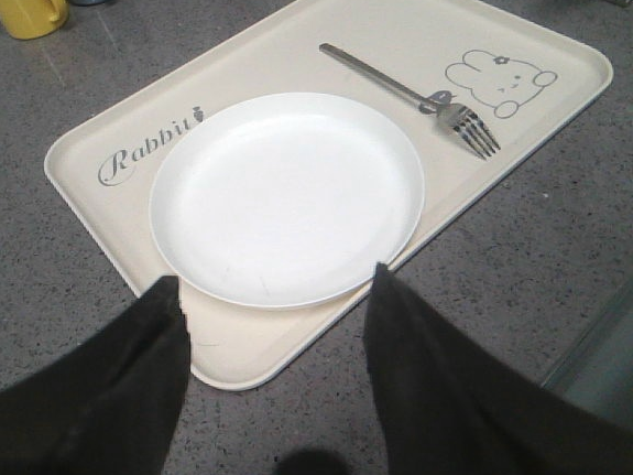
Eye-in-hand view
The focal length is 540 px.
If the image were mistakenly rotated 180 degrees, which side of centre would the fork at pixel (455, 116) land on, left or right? left
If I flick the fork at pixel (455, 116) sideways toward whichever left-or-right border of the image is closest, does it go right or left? right
